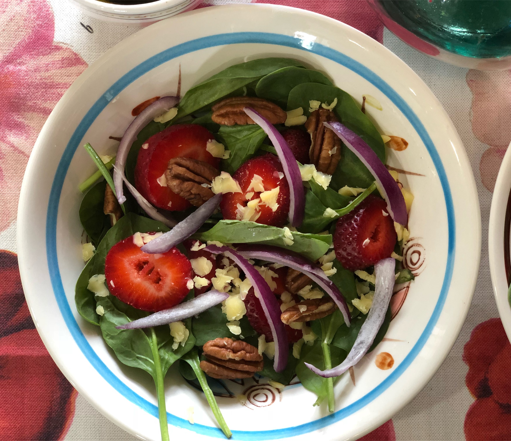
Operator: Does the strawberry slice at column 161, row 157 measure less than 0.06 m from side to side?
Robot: Yes
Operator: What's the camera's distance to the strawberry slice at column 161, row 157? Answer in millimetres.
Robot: 274 mm
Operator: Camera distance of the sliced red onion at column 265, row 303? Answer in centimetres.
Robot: 26.8 cm
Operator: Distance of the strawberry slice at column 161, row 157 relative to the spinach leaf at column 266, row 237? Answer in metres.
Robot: 0.058 m
